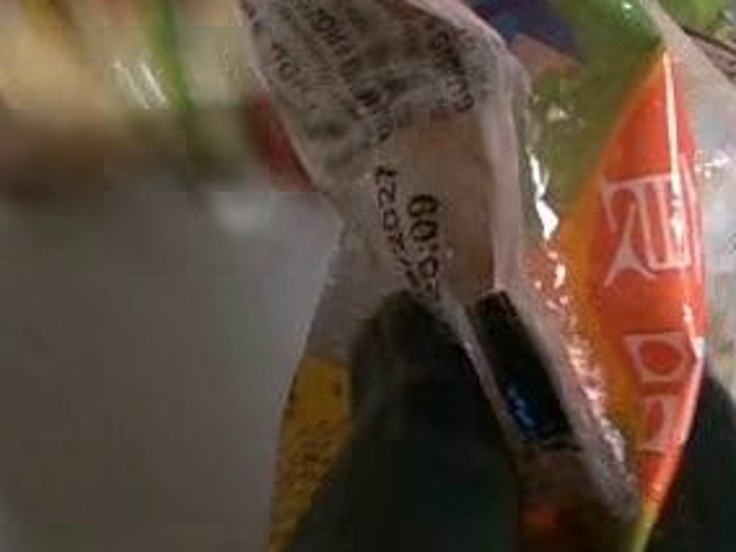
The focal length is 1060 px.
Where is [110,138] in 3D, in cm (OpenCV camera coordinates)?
(-3.9, -2.1, 16.0)

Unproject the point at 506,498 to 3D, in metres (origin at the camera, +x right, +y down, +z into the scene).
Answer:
(0.008, 0.013, 0.061)

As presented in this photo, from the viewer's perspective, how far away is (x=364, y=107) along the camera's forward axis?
8.8 cm

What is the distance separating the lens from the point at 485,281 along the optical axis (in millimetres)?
72

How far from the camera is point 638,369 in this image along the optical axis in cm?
6.4

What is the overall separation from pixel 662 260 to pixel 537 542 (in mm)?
20

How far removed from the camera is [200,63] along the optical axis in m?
0.16

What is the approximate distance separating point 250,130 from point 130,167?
0.02 meters

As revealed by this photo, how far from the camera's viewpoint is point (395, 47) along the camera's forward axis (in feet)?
0.28

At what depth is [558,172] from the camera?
0.232ft

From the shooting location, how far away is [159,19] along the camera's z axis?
15.7 cm

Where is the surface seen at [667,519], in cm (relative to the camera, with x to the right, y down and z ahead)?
(1.8, 1.5, 6.1)

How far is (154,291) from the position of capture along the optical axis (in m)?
0.18

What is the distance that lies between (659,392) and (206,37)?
0.11 meters

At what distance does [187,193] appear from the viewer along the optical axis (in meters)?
0.18
